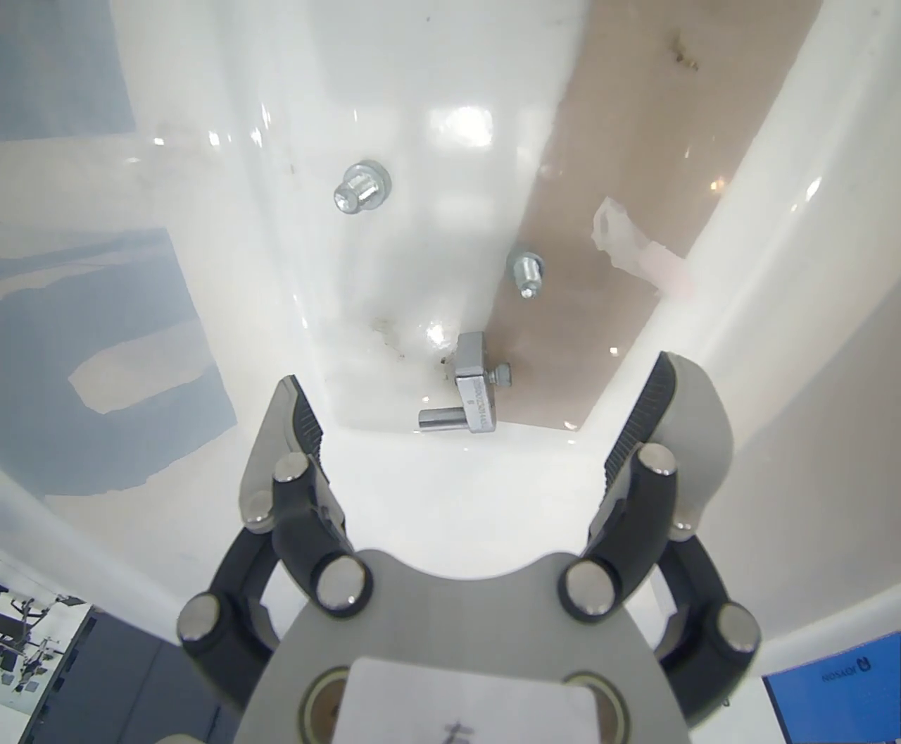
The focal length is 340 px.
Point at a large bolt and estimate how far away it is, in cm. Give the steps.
Position in the image: (362, 184)
Endpoints: (352, 165), (370, 210)
Size in the image = √((370 - 352)² + (210 - 165)²) = 48 px
Real size ≈ 1.4 cm
Distance = focal length · real size / size in the image = 340 · 1.4 / 48 = 9.9 cm
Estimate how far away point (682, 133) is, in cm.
9.5
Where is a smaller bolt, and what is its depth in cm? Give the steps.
Position in the image: (524, 272)
Endpoints: (527, 251), (527, 299)
Size in the image = 299 - 251 = 48 px
Real size ≈ 1.6 cm
Distance = focal length · real size / size in the image = 340 · 1.6 / 48 = 11.3 cm
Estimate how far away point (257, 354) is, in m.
0.145
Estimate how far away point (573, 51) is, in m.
0.084
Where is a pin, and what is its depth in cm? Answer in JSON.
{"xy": [471, 399], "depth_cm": 12.7}
